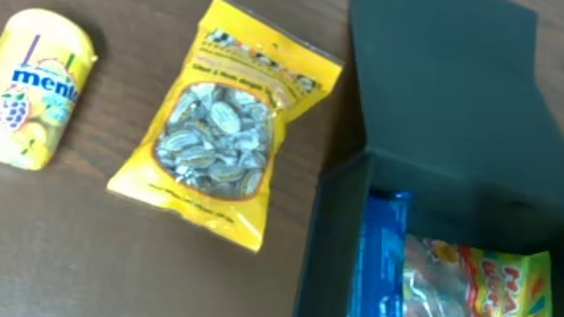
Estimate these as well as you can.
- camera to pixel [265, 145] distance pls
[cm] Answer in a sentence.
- The range from the camera to pixel [265, 145] is 36.9 cm.
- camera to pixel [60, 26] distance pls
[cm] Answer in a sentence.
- The range from the camera to pixel [60, 26] is 32.1 cm.
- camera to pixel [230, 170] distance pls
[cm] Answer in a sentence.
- The range from the camera to pixel [230, 170] is 35.8 cm.
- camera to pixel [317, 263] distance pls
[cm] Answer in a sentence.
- The range from the camera to pixel [317, 263] is 37.0 cm.
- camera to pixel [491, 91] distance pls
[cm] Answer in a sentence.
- The range from the camera to pixel [491, 91] is 45.9 cm.
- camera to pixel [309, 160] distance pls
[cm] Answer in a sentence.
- The range from the camera to pixel [309, 160] is 41.5 cm.
